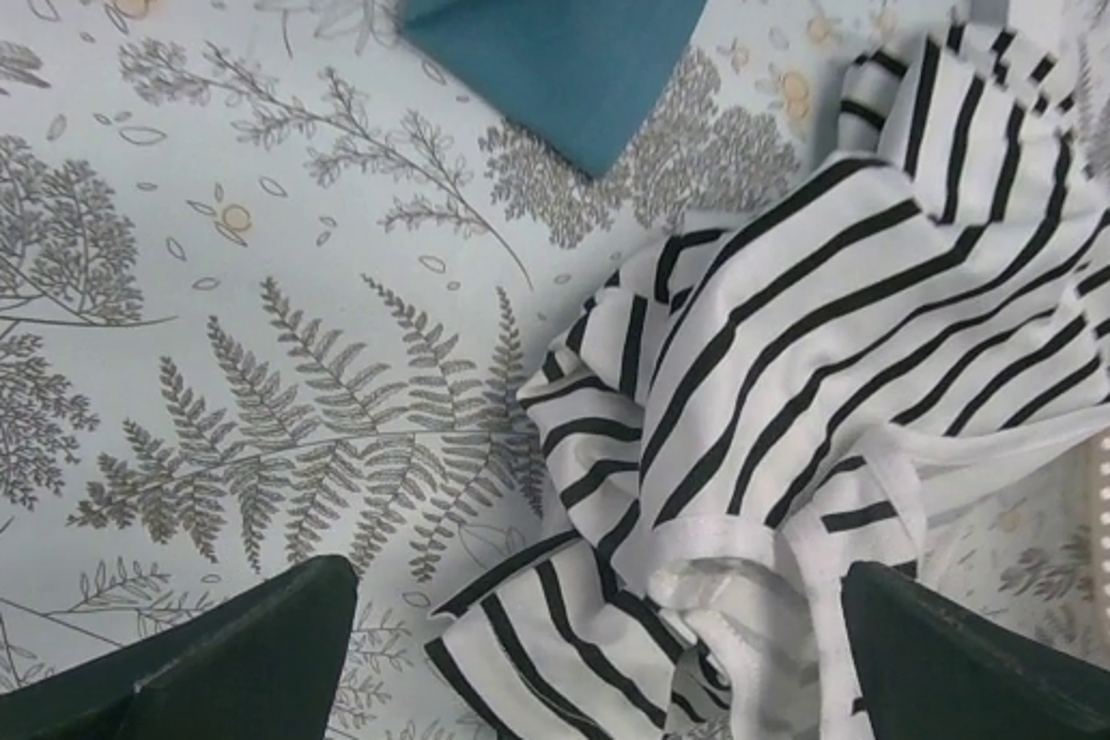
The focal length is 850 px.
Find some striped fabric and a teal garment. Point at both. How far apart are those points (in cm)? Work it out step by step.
Striped fabric: pixel (790, 386), depth ≈ 24.7 cm
Teal garment: pixel (571, 41), depth ≈ 27.1 cm
Offset across the image ≈ 13.1 cm
Depth offset = 27.1 - 24.7 = 2.4 cm
Straight-line distance = √(offset across the image² + depth offset²) = √(13.1² + 2.4²) = 13.3 cm
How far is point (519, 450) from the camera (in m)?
0.29
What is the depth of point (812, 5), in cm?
31.2
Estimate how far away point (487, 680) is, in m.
0.23
